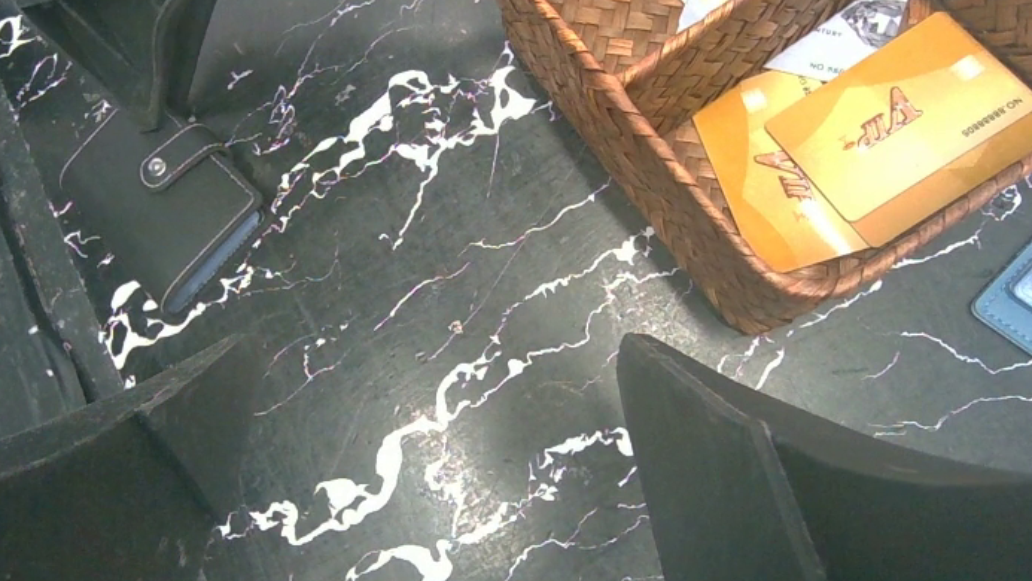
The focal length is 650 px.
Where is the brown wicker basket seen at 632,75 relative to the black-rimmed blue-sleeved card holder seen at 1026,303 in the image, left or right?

left

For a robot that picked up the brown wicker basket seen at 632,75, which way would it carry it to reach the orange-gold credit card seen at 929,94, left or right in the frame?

right

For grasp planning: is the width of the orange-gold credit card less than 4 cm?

Nope

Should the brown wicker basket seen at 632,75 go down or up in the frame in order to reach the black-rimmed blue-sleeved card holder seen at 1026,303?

down

